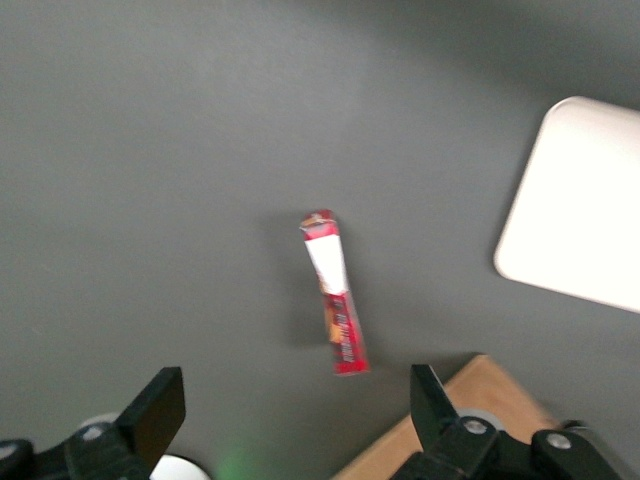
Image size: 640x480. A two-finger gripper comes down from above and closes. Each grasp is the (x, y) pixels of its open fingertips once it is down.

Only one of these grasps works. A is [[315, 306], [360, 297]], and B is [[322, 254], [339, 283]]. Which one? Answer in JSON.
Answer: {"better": "A", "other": "too_narrow"}

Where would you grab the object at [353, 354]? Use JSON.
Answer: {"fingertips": [[317, 300], [355, 292]]}

